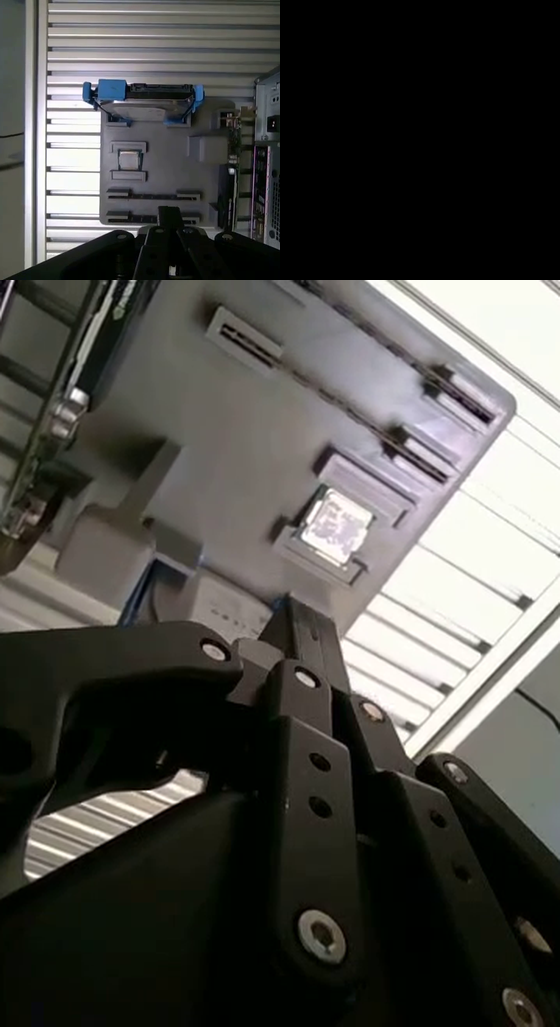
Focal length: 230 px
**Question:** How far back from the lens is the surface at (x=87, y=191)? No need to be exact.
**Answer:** 384 millimeters.

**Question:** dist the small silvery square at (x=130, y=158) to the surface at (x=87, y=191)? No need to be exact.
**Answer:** 93 millimeters.

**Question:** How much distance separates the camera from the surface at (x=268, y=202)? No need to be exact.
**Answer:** 308 millimeters.

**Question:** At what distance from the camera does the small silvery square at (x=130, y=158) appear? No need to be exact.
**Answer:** 363 millimeters.

